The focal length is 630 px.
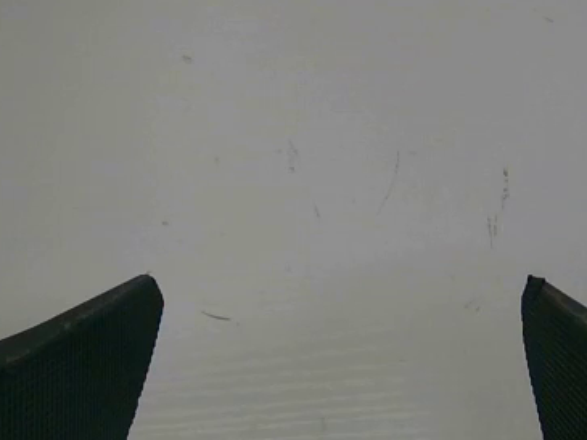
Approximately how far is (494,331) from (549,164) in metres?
0.09

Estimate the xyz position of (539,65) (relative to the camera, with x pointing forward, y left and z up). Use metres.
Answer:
(0.332, -0.134, 0.085)

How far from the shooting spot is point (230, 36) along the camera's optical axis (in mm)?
378

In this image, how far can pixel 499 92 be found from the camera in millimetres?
325

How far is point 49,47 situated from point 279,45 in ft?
0.46

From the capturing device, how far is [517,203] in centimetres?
28.4

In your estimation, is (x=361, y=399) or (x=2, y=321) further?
(x=2, y=321)

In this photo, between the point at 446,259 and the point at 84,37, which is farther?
the point at 84,37

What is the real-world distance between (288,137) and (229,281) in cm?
8.6

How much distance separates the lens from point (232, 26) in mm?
383

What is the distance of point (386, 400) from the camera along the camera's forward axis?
0.796 ft

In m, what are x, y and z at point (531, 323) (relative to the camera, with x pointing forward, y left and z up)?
(0.133, -0.052, -0.023)

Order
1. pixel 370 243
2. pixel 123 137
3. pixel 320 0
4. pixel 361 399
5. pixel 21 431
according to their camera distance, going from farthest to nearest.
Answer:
pixel 320 0
pixel 123 137
pixel 370 243
pixel 361 399
pixel 21 431

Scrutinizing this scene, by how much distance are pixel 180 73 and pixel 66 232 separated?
113mm

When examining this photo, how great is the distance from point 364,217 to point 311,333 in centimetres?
6.2

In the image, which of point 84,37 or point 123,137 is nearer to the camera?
point 123,137

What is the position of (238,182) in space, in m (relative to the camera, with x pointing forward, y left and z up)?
(0.314, 0.026, 0.019)

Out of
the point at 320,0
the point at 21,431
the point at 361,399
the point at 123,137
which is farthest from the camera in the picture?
the point at 320,0

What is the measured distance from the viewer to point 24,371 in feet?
0.31

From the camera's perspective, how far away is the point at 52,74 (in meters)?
0.38

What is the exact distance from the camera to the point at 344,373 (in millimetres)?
252

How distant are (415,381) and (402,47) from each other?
19.5 cm

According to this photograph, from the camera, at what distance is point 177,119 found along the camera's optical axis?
0.34 metres
